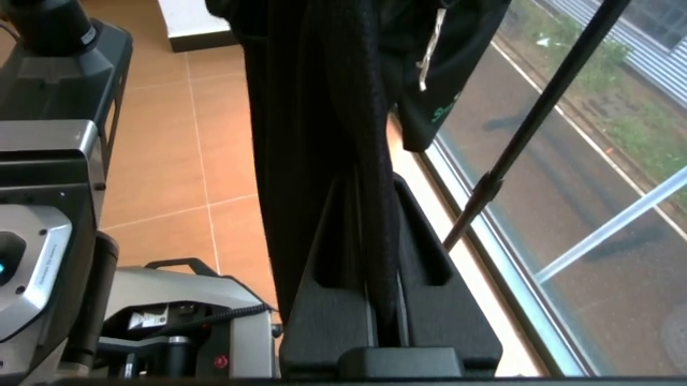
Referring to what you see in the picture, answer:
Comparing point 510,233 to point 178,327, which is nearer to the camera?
point 178,327

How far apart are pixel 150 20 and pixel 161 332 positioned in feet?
6.32

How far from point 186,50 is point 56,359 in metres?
1.93

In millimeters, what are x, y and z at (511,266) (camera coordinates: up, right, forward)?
(-269, 624, 1273)

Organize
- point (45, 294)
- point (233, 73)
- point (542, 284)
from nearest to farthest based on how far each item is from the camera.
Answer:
point (45, 294) < point (542, 284) < point (233, 73)

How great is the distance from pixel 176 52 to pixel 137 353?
1.64m

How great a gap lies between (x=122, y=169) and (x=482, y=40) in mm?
1414

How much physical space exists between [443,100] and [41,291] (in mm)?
749

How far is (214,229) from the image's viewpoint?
4.245 feet

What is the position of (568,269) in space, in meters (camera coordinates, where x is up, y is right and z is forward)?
(-0.249, 0.737, 1.121)

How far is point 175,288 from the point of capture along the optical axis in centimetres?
95.6

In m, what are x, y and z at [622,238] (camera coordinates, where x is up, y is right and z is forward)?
(-0.120, 0.741, 0.909)

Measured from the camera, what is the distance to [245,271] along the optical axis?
1219 millimetres

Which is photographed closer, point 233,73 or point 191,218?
point 191,218

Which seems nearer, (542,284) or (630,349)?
(630,349)

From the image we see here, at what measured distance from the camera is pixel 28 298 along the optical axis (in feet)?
1.05

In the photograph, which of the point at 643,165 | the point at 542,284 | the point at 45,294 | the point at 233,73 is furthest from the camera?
the point at 233,73

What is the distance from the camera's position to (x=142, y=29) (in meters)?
1.99

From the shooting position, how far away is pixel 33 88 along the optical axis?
1.468ft

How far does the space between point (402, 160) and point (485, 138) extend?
14.75 inches

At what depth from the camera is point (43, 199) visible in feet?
1.26

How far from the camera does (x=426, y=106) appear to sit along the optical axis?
2.489ft

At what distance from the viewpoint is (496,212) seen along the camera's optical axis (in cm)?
136.3
